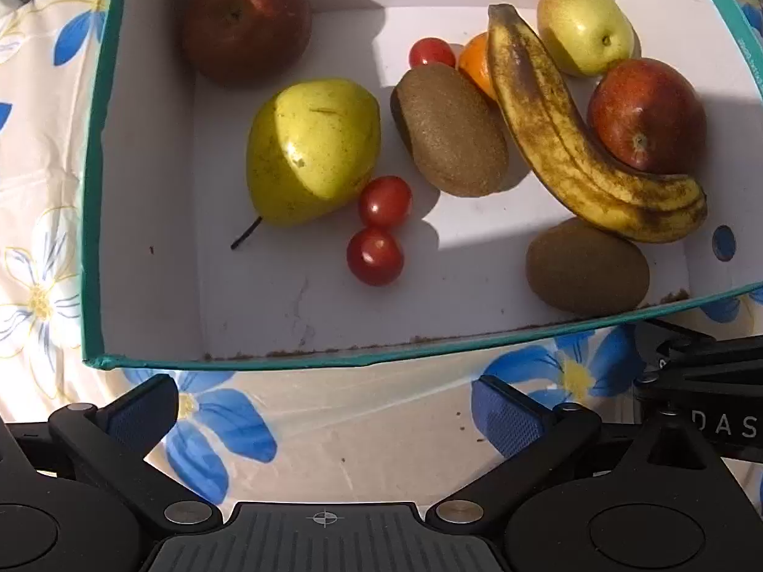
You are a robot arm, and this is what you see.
> A bar sliding in from the right side of the image would reach which one last, the yellow apple or the yellow pear?
The yellow pear
> From the camera's viewpoint, would 'go left of the yellow pear' be a good hint for finding the yellow apple?
No
> If a horizontal line swept up the image from its bottom edge, which would it touch first, the spotted banana or the yellow apple?
The spotted banana
> A scanner reads this picture one horizontal line at a time, beginning with the bottom line. Which of the spotted banana or the yellow apple does it reach first?
The spotted banana
> Does the left half of the photo contain more or less of the spotted banana than the right half?
Less
